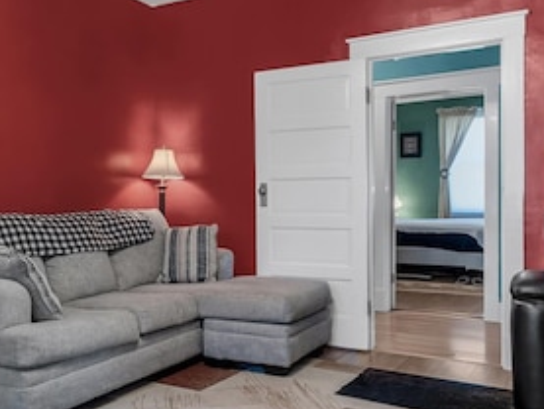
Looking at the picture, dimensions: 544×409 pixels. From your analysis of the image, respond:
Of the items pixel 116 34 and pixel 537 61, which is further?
pixel 116 34

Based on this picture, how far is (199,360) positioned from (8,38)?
2.39 m

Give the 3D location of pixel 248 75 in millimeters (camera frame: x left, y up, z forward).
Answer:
(200, 982, 4728)

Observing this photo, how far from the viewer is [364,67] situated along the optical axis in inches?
172

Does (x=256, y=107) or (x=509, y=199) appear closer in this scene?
(x=509, y=199)

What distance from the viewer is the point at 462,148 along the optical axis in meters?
9.81

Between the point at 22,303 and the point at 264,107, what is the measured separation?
2563 mm

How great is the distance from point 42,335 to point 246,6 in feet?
10.2

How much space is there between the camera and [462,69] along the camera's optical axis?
5760mm

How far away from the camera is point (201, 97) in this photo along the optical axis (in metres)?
4.92

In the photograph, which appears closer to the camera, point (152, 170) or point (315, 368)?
point (315, 368)

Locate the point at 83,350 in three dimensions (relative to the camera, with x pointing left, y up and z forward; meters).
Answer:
(0.87, -0.67, 2.73)

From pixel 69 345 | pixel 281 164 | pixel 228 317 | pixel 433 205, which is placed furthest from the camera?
pixel 433 205

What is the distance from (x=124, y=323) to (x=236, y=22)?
2.70 m

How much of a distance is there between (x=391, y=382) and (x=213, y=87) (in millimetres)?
2533

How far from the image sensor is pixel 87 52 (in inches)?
172

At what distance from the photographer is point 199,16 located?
4.90 meters

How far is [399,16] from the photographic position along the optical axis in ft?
14.0

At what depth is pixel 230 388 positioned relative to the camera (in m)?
3.41

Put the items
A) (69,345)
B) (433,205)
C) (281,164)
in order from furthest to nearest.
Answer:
(433,205) > (281,164) > (69,345)

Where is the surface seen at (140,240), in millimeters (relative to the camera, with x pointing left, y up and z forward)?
(923, -252, 4193)

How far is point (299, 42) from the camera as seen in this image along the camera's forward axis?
4.55 metres

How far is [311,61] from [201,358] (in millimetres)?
2212
